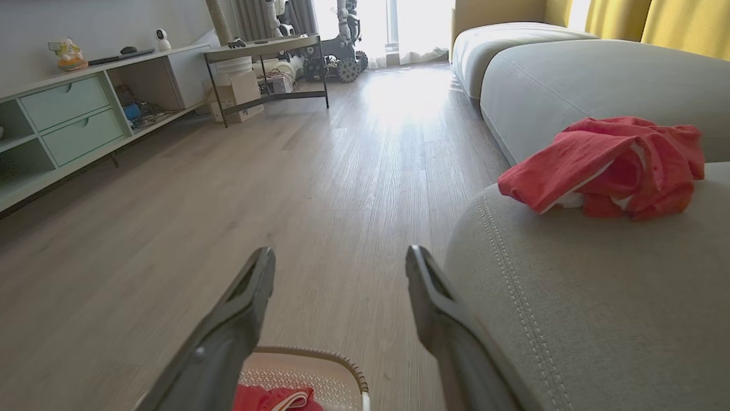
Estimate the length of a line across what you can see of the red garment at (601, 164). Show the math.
True span ~ 10.0 cm
Edges: (598, 216), (605, 120)
Apparent span = sqrt((605 - 598)**2 + (216 - 120)**2) = 96 px
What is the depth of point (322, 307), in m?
0.769
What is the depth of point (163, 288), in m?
0.908
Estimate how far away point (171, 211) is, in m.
1.315
